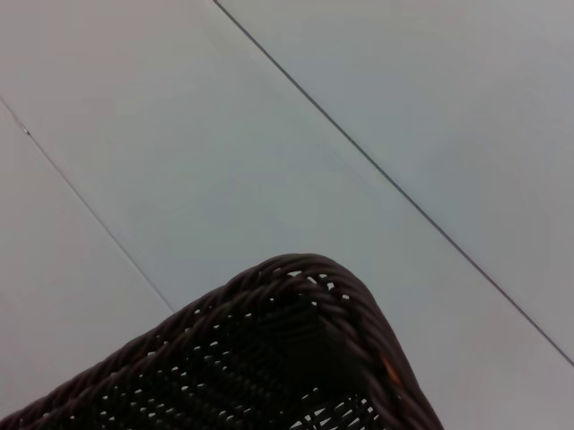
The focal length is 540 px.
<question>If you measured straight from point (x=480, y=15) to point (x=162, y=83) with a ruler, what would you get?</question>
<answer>About 30.0 centimetres</answer>
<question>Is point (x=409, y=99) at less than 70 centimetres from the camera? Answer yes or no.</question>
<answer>Yes</answer>
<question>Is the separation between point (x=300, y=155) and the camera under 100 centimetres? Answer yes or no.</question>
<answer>Yes</answer>
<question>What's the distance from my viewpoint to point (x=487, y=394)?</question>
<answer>About 45.9 centimetres</answer>
